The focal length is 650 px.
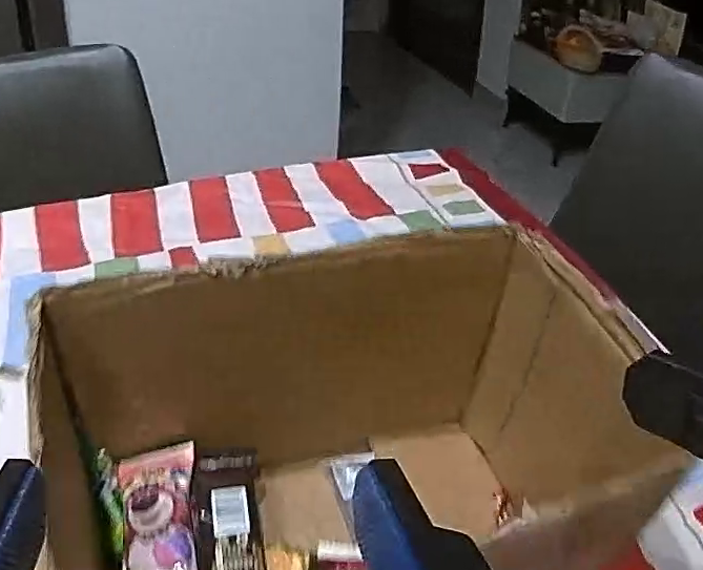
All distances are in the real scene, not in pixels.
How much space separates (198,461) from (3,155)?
474mm

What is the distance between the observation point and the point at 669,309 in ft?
2.485

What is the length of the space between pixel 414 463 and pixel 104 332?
0.197 metres

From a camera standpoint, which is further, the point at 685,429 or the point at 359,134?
the point at 359,134

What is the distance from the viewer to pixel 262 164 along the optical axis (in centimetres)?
149.9

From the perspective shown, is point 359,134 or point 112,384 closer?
point 112,384

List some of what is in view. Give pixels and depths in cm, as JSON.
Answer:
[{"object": "open cardboard box", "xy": [311, 319], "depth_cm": 29.4}]

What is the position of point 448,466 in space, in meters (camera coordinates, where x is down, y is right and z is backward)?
(0.104, 0.060, -0.367)

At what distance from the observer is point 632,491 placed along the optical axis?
0.195 metres

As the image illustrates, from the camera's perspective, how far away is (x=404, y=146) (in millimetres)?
2393

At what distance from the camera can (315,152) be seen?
1.540 metres

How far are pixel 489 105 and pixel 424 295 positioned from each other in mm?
2666

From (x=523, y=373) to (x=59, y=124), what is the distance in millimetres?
546

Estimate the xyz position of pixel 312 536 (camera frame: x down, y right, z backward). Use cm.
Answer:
(13.2, -1.7, -32.3)

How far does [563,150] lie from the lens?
96.69 inches

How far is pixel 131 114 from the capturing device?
0.659 m

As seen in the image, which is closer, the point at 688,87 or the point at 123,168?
the point at 123,168

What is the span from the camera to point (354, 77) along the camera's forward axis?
9.607 ft
